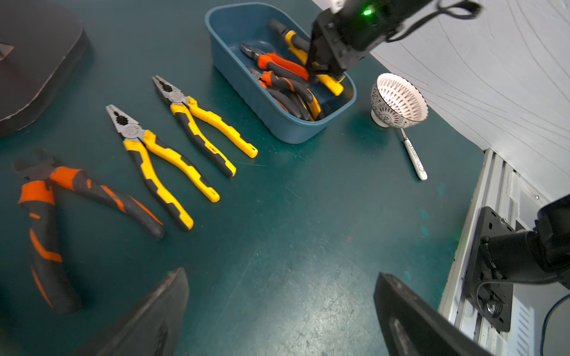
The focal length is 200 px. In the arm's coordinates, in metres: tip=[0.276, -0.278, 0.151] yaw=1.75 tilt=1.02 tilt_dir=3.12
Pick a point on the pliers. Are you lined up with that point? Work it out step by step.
Pliers: at (181, 103)
Spot straight below the gripper: (241, 290)
Gap right in the picture ≈ -0.104 m
Gap up in the picture ≈ 0.210 m
Picture right, in the arm's axes = (cos(yaw), sin(yaw)) = (cos(1.75), sin(1.75)) = (-0.178, 0.984)
Picture up, in the arm's axes = (-sin(yaw), cos(yaw)) = (-0.984, -0.178)
Move = gap right × picture right + gap up × picture up = -0.104 × (-0.178, 0.984) + 0.210 × (-0.984, -0.178) = (-0.188, -0.140) m
Target = tip + move = (0.276, -0.278) + (-0.188, -0.140) = (0.088, -0.418) m
Length of the move = √((-0.188)² + (-0.140)²) = 0.234 m
Lined up (within 0.02 m)? 0.234 ≥ 0.02, so no
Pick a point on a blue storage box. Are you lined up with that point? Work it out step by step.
Blue storage box: at (236, 24)
Spot straight below the gripper: (241, 290)
Gap right in the picture ≈ -0.051 m
Gap up in the picture ≈ 0.377 m
Picture right, in the arm's axes = (cos(yaw), sin(yaw)) = (cos(1.75), sin(1.75)) = (-0.178, 0.984)
Picture up, in the arm's axes = (-sin(yaw), cos(yaw)) = (-0.984, -0.178)
Move = gap right × picture right + gap up × picture up = -0.051 × (-0.178, 0.984) + 0.377 × (-0.984, -0.178) = (-0.362, -0.117) m
Target = tip + move = (0.276, -0.278) + (-0.362, -0.117) = (-0.086, -0.395) m
Length of the move = √((-0.362)² + (-0.117)²) = 0.380 m
Lined up (within 0.02 m)? 0.380 ≥ 0.02, so no
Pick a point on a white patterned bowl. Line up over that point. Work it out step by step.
White patterned bowl: at (398, 101)
Spot straight below the gripper: (241, 290)
Gap right in the picture ≈ 0.288 m
Gap up in the picture ≈ 0.318 m
Picture right, in the arm's axes = (cos(yaw), sin(yaw)) = (cos(1.75), sin(1.75)) = (-0.178, 0.984)
Picture up, in the arm's axes = (-sin(yaw), cos(yaw)) = (-0.984, -0.178)
Move = gap right × picture right + gap up × picture up = 0.288 × (-0.178, 0.984) + 0.318 × (-0.984, -0.178) = (-0.364, 0.227) m
Target = tip + move = (0.276, -0.278) + (-0.364, 0.227) = (-0.088, -0.051) m
Length of the move = √((-0.364)² + 0.227²) = 0.429 m
Lined up already (within 0.02 m)? 0.429 ≥ 0.02, so no
